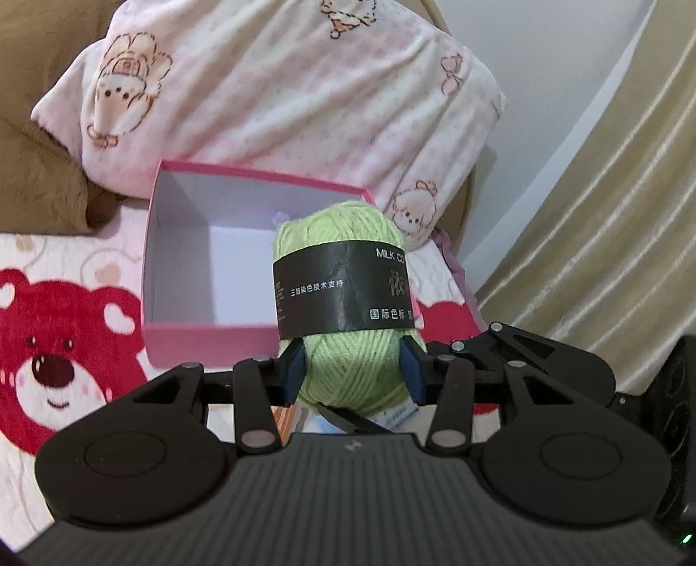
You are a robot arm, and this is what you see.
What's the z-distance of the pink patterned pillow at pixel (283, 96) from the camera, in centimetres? 36.3 centimetres
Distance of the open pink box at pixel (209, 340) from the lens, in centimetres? 26.0 centimetres
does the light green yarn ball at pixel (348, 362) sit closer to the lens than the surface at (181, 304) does yes
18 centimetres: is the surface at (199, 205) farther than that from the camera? yes
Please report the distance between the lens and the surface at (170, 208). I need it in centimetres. 36.8 centimetres
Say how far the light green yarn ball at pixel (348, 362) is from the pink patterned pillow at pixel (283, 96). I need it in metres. 0.363 metres
